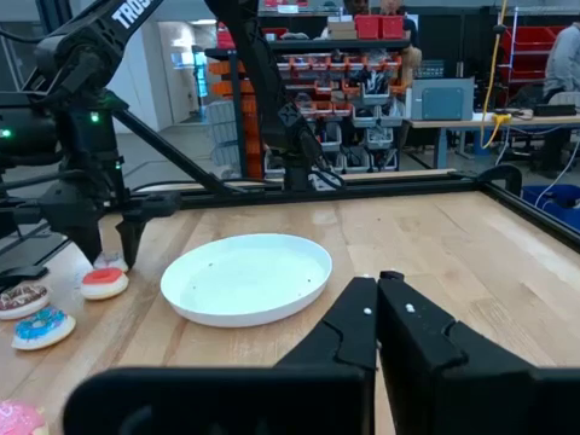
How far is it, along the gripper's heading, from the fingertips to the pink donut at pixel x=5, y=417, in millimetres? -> 98
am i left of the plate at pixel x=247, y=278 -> no
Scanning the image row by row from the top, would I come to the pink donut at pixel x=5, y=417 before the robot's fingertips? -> no
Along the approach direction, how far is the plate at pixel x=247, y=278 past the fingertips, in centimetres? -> 32.2
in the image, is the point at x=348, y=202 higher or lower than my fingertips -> higher
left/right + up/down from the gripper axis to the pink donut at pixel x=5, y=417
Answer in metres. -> 0.231 to the left, then 0.158 down
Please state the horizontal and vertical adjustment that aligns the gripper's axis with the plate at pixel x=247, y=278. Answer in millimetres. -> 120 to the left, then 179 down
